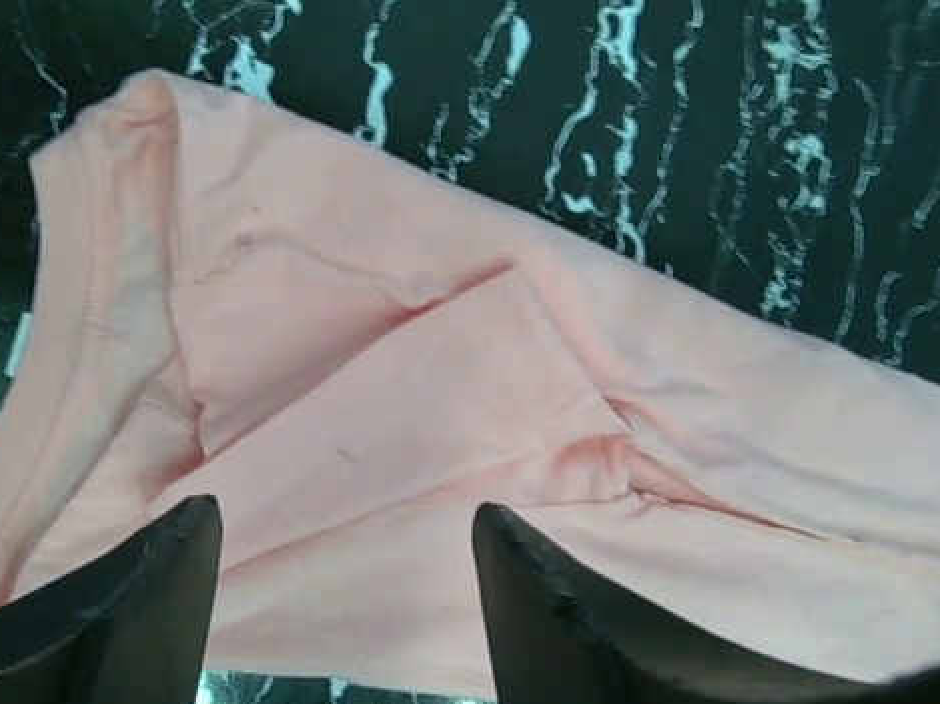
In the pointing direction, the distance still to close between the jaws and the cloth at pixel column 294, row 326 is 15.2 cm.
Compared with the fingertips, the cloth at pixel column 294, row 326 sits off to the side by 2.4 cm to the left.
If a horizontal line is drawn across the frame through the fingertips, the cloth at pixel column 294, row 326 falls above it.
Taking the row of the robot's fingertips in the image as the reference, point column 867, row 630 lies below it.
